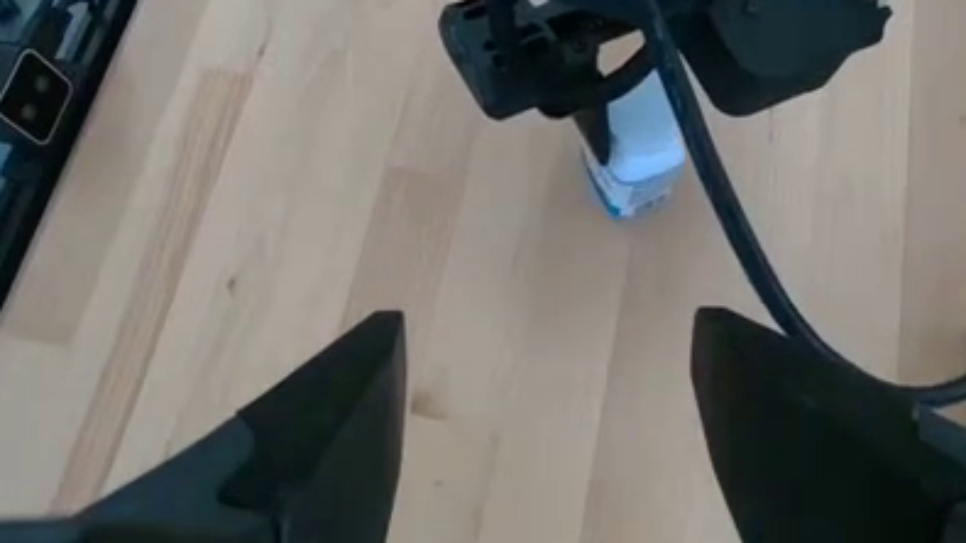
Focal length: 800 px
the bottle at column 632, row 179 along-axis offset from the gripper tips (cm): 26.5
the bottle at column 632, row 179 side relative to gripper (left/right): right
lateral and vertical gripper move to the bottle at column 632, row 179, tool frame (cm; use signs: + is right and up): 5.9, -6.5
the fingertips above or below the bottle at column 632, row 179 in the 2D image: below
